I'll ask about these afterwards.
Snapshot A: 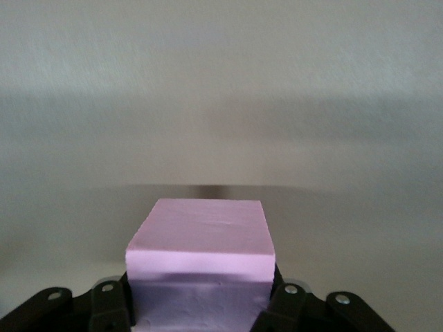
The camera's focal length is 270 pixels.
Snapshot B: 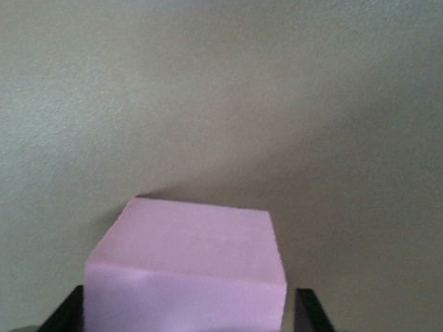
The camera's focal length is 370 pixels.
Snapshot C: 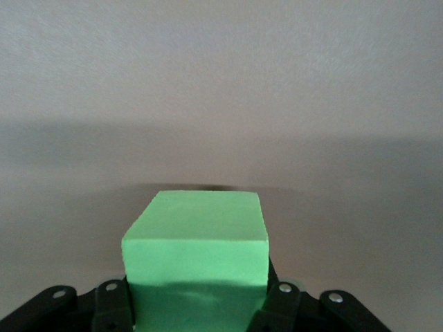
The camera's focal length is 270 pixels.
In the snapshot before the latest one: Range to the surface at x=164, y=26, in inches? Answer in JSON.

{"estimate_in": 5.6}

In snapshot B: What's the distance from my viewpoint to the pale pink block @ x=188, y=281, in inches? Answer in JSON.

{"estimate_in": 4.2}

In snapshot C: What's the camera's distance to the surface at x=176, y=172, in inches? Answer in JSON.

{"estimate_in": 7.5}

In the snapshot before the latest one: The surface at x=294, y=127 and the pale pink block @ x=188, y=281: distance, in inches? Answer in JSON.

{"estimate_in": 3.1}

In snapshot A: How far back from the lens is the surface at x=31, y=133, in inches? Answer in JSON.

{"estimate_in": 7.5}

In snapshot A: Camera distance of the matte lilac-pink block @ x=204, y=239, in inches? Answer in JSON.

{"estimate_in": 4.7}

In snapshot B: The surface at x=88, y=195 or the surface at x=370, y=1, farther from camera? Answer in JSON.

{"estimate": "surface at x=88, y=195"}

